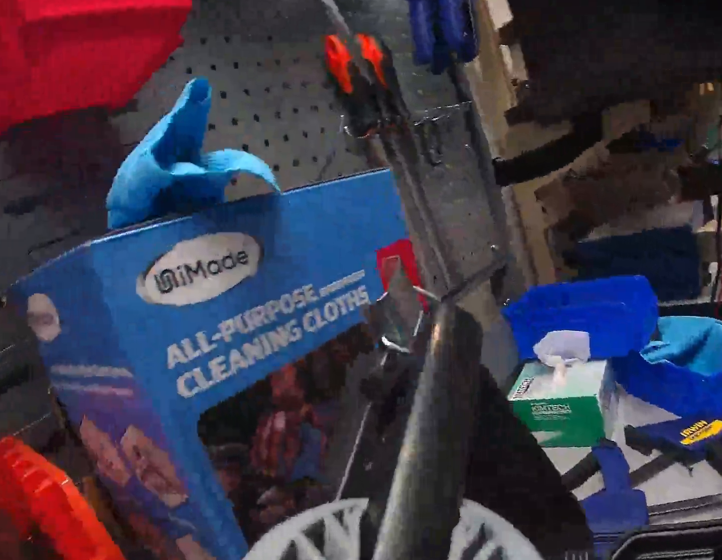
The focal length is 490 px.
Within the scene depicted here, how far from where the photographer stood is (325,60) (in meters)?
0.546

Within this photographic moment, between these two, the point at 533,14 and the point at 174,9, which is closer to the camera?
the point at 174,9

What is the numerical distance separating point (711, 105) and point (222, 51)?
55.35 inches

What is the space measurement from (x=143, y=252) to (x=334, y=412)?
0.115 metres

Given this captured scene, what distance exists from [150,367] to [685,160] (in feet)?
4.510

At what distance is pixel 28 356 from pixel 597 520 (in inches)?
19.32

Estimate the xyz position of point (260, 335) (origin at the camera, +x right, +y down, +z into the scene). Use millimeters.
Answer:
(-43, 22, 210)

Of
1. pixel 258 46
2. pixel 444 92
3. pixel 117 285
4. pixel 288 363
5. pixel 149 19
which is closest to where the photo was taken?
pixel 117 285

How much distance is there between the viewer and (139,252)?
0.580 feet

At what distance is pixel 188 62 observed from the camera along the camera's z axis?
431 mm

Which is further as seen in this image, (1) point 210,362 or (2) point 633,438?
(2) point 633,438

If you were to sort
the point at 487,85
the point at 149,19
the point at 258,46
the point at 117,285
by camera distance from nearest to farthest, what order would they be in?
the point at 117,285, the point at 149,19, the point at 258,46, the point at 487,85

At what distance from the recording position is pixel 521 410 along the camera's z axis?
60.0 centimetres

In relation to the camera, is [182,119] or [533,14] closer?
[182,119]

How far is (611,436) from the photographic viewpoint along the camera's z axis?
0.566 meters

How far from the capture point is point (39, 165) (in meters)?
0.335

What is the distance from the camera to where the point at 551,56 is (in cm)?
49.5

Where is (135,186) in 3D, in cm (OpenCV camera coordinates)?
(-9.4, -4.1, 20.8)

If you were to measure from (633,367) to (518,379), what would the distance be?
0.151 meters

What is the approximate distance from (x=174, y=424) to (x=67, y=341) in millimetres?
77

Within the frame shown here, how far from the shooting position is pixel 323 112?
1.756 feet

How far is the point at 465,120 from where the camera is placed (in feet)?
2.410

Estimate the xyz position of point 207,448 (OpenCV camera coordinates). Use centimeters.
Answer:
(-6.1, 6.5, 18.6)
